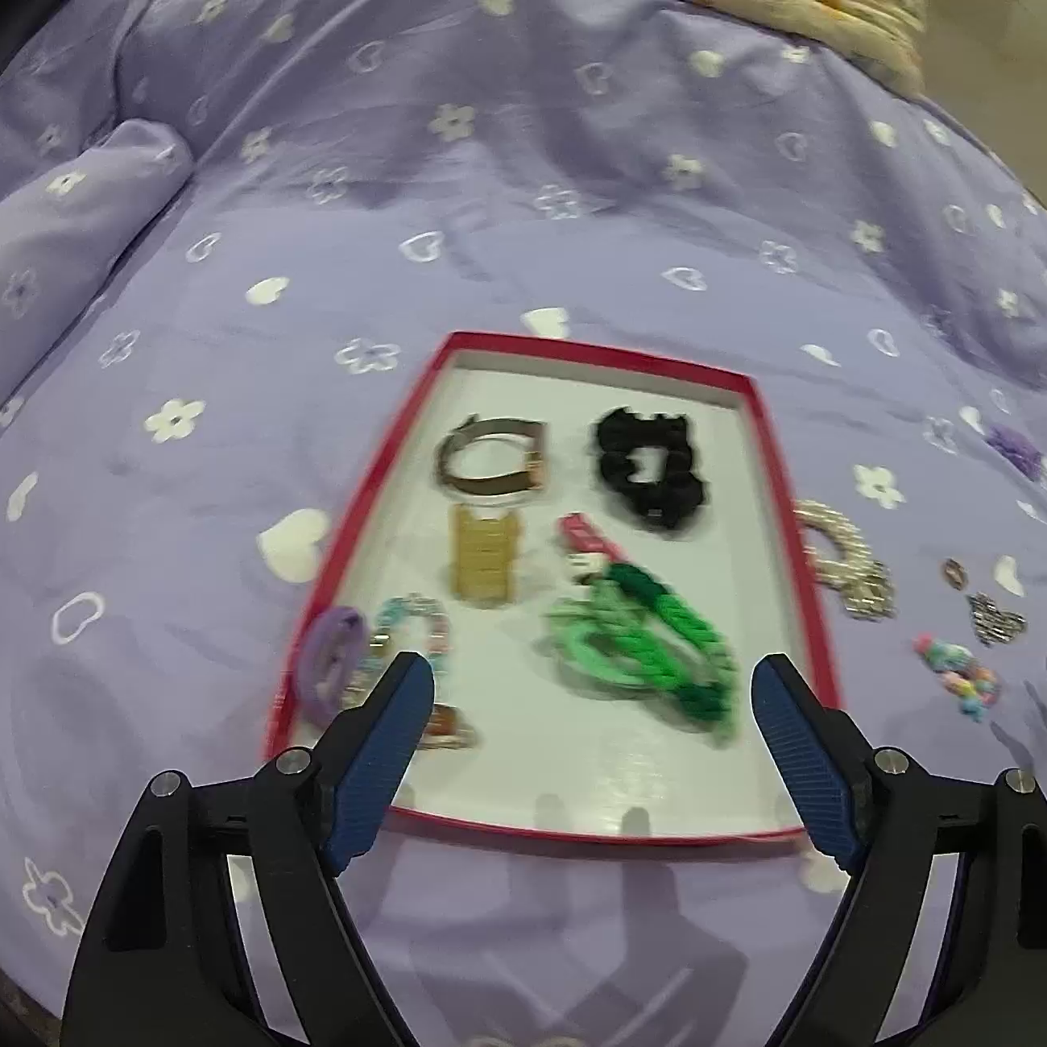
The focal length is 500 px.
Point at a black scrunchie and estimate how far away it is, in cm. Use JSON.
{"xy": [671, 499], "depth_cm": 24.8}
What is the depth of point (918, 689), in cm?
21.3
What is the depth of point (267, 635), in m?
0.175
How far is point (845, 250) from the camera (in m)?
0.463
